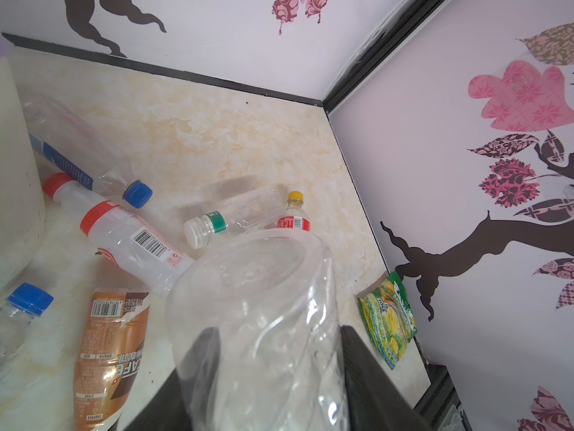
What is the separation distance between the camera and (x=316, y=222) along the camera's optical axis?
20.89 inches

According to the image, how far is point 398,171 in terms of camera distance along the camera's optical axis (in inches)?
25.09

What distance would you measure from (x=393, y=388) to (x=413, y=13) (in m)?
0.725

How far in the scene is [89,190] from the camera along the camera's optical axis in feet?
0.908

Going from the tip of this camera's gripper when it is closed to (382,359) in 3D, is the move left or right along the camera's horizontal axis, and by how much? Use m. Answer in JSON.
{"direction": "right", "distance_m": 0.196}

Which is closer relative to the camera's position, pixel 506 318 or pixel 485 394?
pixel 506 318

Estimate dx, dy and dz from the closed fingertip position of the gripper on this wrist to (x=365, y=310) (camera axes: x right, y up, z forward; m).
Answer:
(0.164, -0.132, 0.411)

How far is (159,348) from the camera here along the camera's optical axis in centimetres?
29.8

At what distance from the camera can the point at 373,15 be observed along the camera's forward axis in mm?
554

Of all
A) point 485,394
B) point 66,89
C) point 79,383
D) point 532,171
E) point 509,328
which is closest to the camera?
point 79,383

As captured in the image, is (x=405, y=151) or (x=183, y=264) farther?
(x=405, y=151)

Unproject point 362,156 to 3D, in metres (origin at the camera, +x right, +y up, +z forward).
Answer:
(0.218, 0.164, 0.708)

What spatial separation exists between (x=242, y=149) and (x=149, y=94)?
183mm

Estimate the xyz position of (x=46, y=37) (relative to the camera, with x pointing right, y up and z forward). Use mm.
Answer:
(-371, 256, 340)

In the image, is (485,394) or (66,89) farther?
(485,394)

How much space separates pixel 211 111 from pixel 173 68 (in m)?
0.117

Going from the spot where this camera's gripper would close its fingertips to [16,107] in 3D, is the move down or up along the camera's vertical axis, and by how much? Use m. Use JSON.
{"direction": "up", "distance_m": 0.109}

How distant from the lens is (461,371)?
23.52 inches

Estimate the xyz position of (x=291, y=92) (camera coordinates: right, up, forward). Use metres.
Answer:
(0.012, 0.328, 0.672)

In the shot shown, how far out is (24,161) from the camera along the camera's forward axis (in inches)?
6.54

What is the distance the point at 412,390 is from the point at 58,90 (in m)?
0.805

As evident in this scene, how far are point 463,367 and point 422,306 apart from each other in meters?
0.139

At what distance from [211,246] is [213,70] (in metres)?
0.371

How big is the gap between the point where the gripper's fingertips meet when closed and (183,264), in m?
0.227

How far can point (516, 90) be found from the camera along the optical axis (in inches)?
17.97

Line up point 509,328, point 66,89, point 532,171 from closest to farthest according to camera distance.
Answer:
point 66,89 → point 532,171 → point 509,328

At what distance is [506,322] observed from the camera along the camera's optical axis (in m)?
0.519
